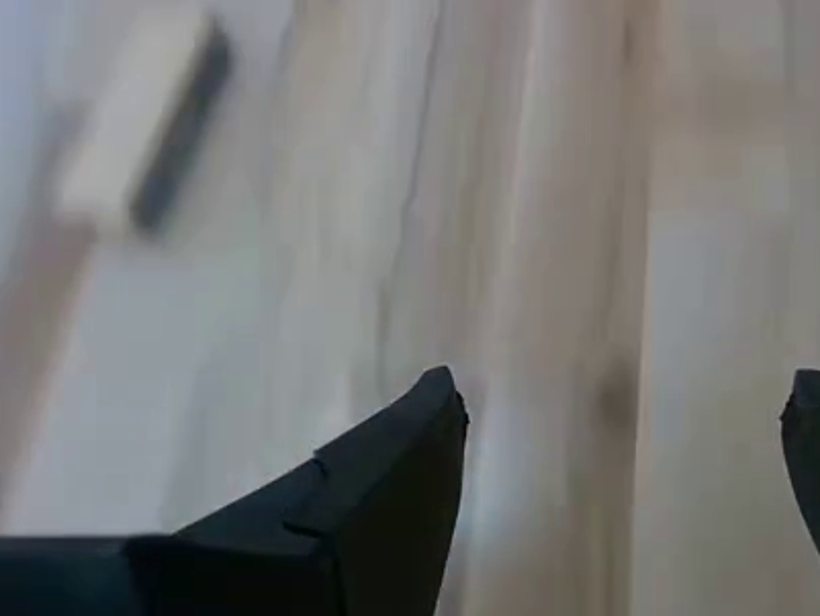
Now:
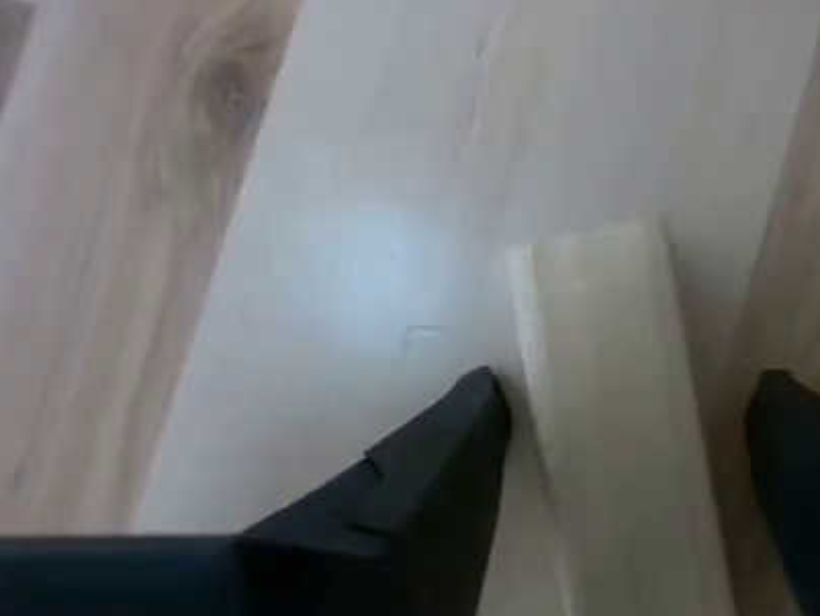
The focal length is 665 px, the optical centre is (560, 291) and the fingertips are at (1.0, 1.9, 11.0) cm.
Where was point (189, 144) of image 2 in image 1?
[596, 452]
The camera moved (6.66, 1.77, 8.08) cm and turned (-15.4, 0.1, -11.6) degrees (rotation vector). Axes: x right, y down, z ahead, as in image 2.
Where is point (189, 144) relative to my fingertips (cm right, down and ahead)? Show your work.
In image 1: (596, 452)
Lens distortion: small
With the camera's turn undone = (596, 452) rotated by (15.4, -0.1, 11.6) degrees = (579, 275)
Parallax in x = 579 - 189 = 390 px
Pixels from centre = 579 - 560 = 19 px
Depth = (focal length · move right - pixels from centre · move ahead) / parallax = (665 · 6.66 - 19 · 8.08) / 390 = (4428.9 - 153.52) / 390 = 4275.38 / 390 = 11.0 cm
Right of the camera = (x - centre x) · depth / focal length = (189 - 560) · 11.0 / 665 = -6.1 cm
Down from the camera = (y - centre y) · depth / focal length = (144 - 291) · 11.0 / 665 = -2.4 cm
Offset = (right, down, depth) - fingertips = (-6.1, -2.4, 11.0) - (1.0, 1.9, 11.0) = (-7.1, -4.3, 0.0) cm
Is that point where the fingertips would close? no
